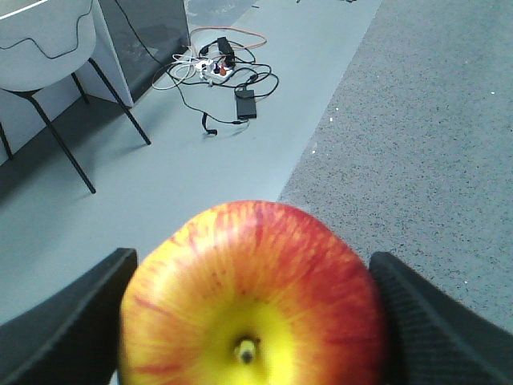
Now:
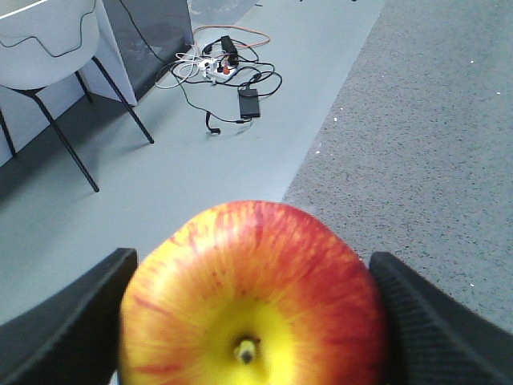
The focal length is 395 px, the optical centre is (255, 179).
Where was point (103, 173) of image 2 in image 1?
[99, 175]
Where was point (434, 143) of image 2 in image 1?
[429, 143]
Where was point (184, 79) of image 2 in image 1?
[181, 81]
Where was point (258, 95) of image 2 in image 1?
[255, 96]
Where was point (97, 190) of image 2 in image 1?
[94, 191]
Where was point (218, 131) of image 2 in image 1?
[215, 132]
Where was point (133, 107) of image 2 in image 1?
[130, 108]
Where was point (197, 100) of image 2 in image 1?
[194, 101]
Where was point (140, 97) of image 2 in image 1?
[137, 98]
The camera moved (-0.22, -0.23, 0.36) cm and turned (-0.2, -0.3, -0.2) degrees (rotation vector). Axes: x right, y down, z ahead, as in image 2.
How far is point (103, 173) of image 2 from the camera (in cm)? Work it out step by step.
In image 1: (99, 175)
Lens distortion: small
Without the rotation = (99, 175) rotated by (0.2, 0.3, 0.2) degrees = (101, 173)
Parallax in x = 101 − 103 = -2 px, too small to triangulate
Estimated depth ≈ 181.2 cm
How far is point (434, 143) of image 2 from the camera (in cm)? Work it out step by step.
In image 1: (429, 143)
Lens distortion: small
Without the rotation = (429, 143) rotated by (0.2, 0.3, 0.2) degrees = (432, 142)
Parallax in x = 432 − 434 = -2 px, too small to triangulate
Estimated depth ≈ 65.0 cm
